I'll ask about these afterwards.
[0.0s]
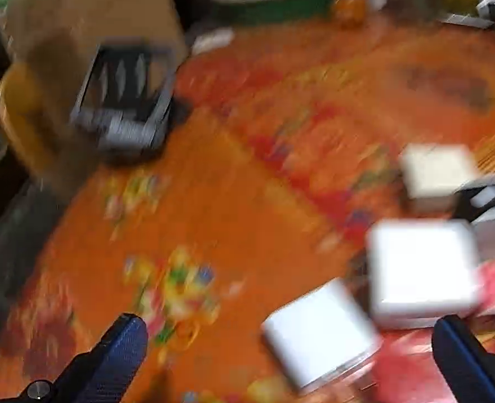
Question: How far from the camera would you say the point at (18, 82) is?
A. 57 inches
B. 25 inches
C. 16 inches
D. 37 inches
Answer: C

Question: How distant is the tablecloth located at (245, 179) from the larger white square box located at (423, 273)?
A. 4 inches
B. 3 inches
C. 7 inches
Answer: C

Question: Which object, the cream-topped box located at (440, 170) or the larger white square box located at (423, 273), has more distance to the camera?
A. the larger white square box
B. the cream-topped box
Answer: B

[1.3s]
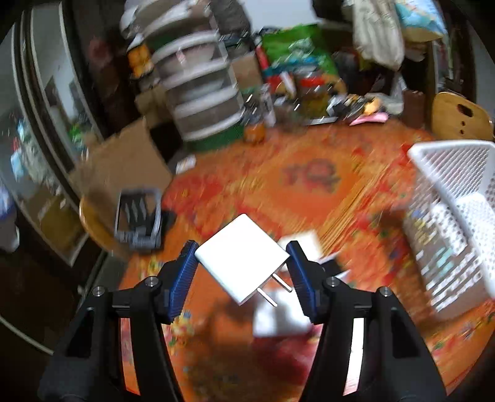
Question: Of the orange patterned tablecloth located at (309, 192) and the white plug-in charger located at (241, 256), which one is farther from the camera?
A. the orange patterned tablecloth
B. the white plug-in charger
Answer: A

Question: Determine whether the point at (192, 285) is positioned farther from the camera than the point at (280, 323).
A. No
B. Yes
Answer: B

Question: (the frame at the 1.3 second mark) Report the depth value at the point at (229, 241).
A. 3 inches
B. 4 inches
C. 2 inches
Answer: B

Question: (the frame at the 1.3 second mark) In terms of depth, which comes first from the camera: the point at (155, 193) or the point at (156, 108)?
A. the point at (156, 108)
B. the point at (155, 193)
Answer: B

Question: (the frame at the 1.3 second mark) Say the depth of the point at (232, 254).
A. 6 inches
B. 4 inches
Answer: B

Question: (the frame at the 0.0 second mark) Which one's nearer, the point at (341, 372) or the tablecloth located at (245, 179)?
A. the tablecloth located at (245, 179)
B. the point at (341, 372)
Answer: B

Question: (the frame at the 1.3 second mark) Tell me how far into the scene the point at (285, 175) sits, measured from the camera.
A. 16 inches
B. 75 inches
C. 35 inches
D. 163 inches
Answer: A

